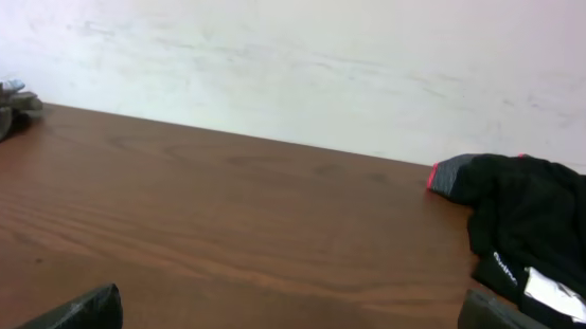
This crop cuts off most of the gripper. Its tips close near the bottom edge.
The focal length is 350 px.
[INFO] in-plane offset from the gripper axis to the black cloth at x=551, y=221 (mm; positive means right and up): [302, -128]
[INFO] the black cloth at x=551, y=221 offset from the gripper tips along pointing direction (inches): 10.9
